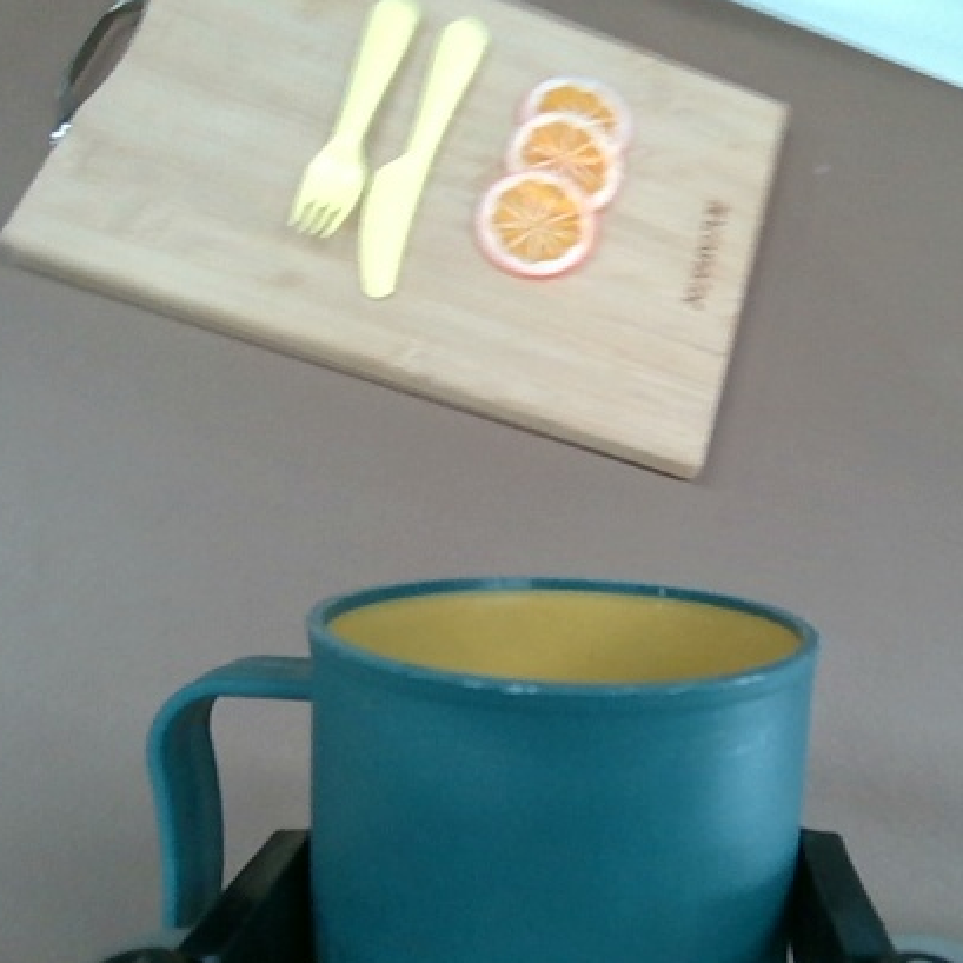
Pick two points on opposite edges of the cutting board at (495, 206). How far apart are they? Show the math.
True size ≈ 32.4 cm
Endpoints: (104, 84), (747, 285)
Size in pixels = sqrt((747 - 104)^2 + (285 - 84)^2) = 674 px
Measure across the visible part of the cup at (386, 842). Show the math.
True size ≈ 9.8 cm
Endpoints: (163, 842), (797, 842)
Size in pixels = 797 - 163 = 634 px
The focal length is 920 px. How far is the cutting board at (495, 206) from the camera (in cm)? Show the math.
Distance from the camera = focal length * true size / size in pixels = 920 * 32.4 / 674 = 44.2 cm
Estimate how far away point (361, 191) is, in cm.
43.3
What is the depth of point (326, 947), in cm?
12.6
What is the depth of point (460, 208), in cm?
44.6
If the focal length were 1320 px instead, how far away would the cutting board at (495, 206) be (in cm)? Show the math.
Distance from the camera = focal length * true size / size in pixels = 1320 * 32.4 / 674 = 63.5 cm
